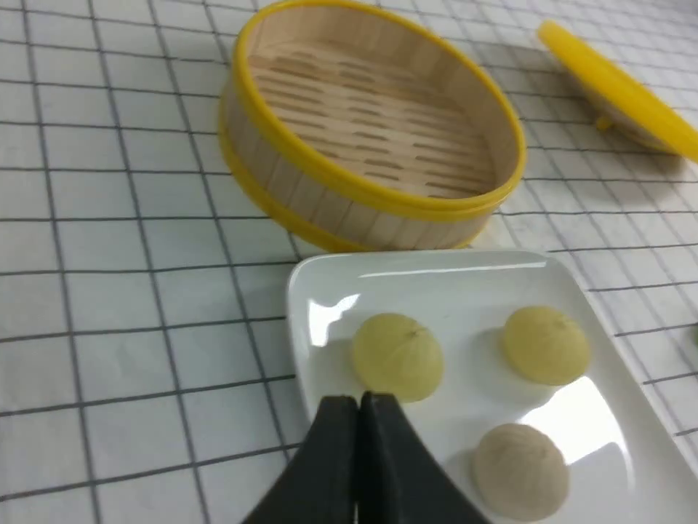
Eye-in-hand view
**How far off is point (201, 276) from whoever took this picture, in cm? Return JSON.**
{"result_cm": 39.9}

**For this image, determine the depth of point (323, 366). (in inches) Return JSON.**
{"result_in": 14.8}

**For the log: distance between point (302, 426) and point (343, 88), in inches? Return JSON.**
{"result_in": 11.0}

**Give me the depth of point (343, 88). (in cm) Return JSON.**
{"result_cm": 52.2}

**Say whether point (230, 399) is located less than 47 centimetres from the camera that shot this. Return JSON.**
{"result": true}

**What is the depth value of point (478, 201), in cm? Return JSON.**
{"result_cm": 43.6}

